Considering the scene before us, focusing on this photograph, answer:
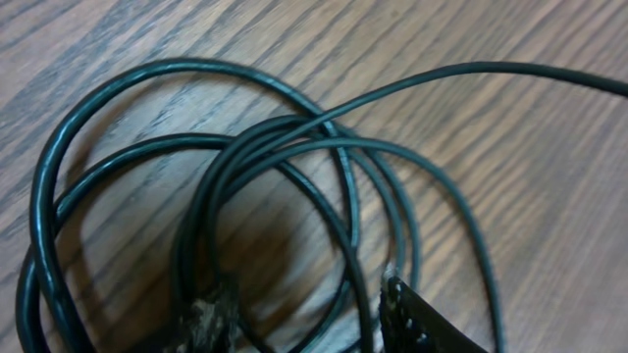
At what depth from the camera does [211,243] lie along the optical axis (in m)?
0.111

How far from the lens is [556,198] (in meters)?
0.162

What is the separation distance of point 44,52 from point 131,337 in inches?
3.89

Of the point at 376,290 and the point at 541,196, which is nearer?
the point at 376,290

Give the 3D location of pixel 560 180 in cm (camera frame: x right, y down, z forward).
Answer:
(12.7, 0.2, 16.3)

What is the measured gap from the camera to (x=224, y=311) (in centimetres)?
7.9

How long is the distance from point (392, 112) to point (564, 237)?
0.114 meters

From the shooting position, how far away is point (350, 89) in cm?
13.3

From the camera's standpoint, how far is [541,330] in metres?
0.154

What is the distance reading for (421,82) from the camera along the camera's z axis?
0.143 m

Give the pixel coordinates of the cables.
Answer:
(41,196)

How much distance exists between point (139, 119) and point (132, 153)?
0.013m

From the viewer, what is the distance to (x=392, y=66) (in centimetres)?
14.0

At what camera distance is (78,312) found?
10.1 centimetres

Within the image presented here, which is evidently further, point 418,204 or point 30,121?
point 418,204

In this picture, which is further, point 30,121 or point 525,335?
point 525,335

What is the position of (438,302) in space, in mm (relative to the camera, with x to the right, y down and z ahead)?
(54, 55, 139)

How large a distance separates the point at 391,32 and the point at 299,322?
12.7cm
